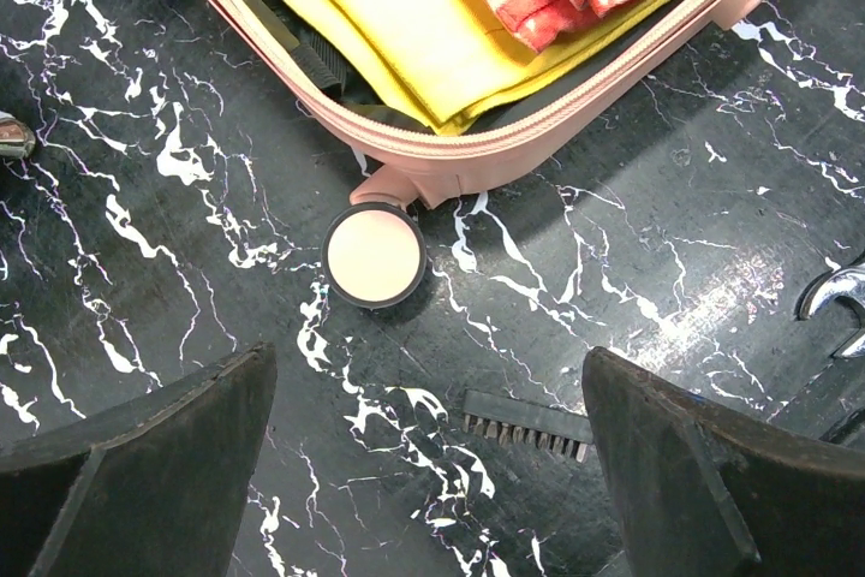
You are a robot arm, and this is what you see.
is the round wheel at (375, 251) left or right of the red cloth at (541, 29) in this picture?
left
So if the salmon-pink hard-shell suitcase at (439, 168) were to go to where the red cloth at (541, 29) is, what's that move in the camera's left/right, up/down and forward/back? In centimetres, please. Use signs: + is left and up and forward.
[-5.1, 7.9, 4.0]
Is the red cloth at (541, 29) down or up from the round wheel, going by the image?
up
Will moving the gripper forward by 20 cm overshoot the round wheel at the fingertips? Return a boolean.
true
